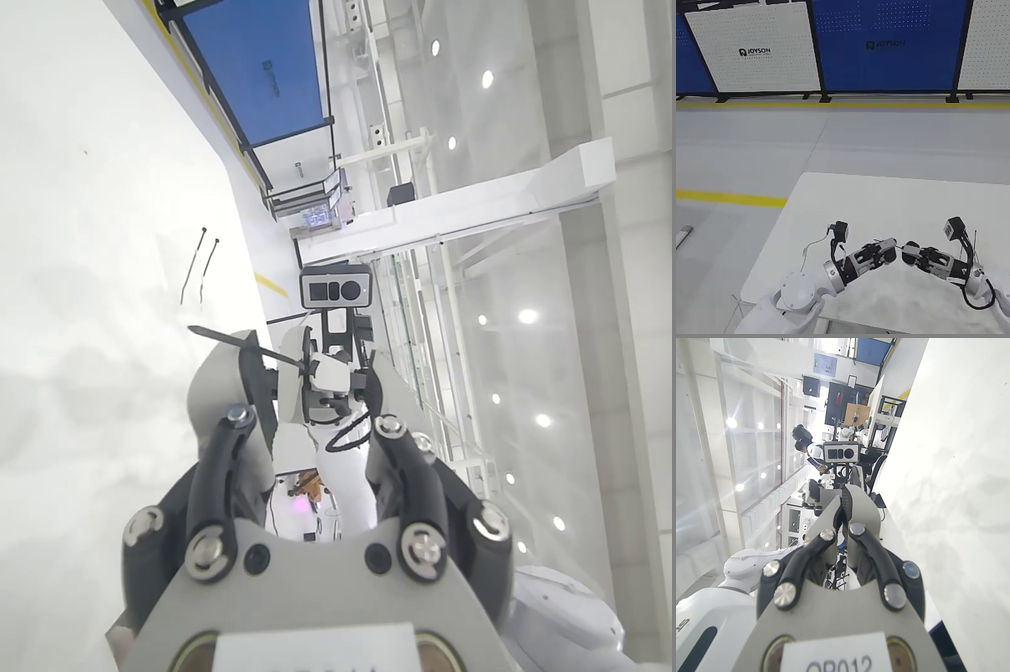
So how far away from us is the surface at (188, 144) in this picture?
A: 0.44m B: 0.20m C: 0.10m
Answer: A
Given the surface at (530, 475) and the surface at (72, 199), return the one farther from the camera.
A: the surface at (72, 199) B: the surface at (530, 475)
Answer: B
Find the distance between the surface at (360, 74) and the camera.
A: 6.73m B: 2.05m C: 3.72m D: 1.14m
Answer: C
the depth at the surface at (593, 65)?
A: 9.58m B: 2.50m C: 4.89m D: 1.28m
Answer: B
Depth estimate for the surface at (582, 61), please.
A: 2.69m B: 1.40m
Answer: A
